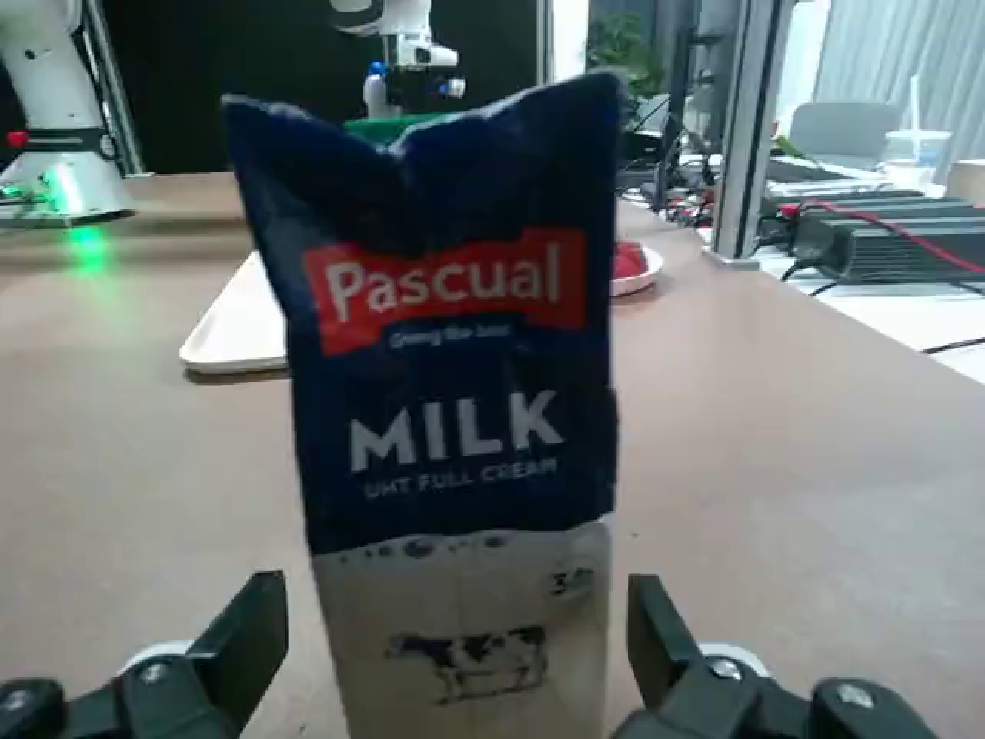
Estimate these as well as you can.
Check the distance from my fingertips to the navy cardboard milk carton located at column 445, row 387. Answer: 6.4 cm
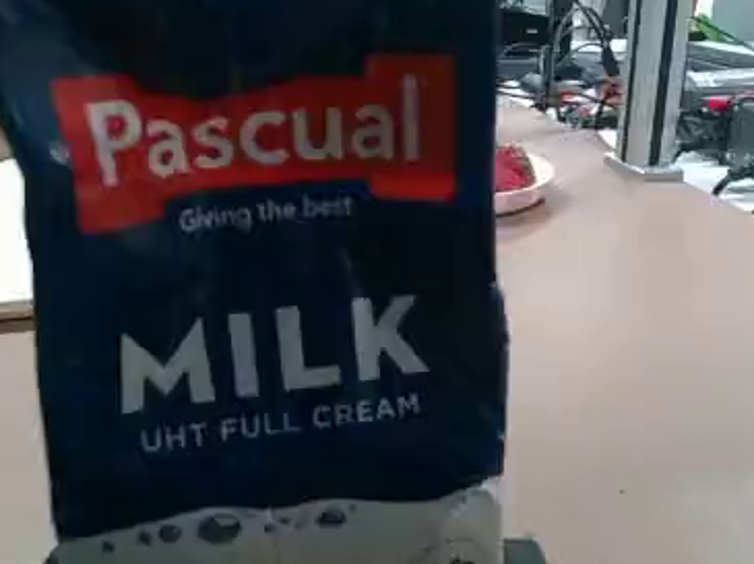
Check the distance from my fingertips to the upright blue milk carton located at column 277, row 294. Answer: 7.1 cm
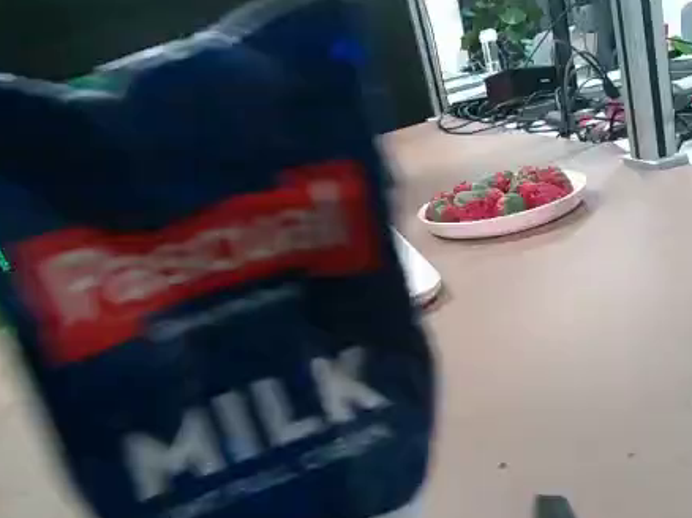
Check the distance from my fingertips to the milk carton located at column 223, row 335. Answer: 8.1 cm
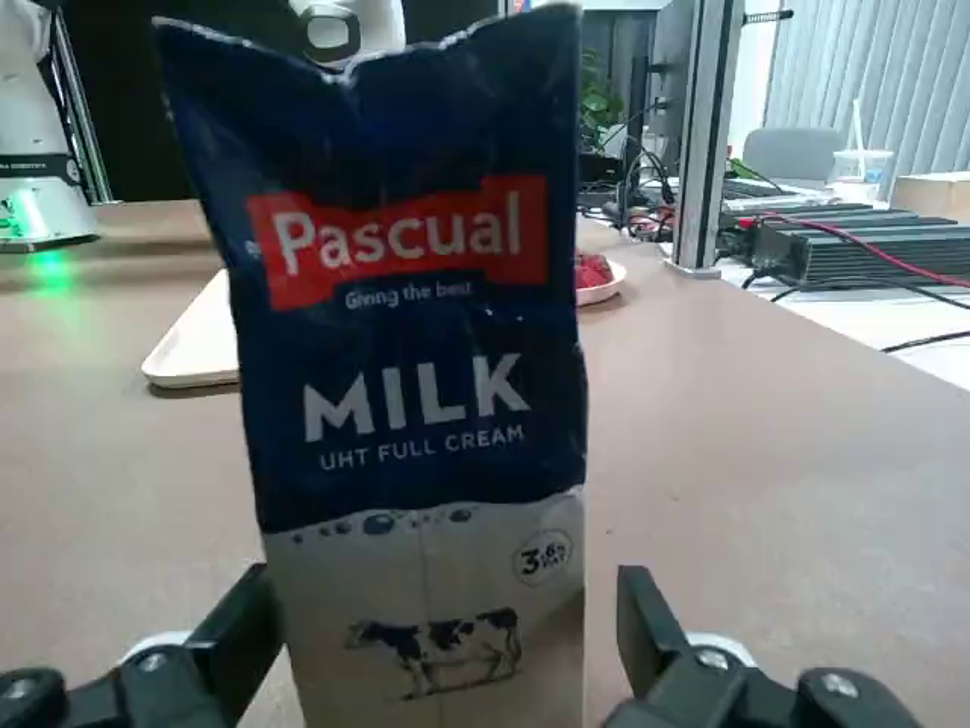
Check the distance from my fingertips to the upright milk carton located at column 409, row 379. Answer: 6.8 cm
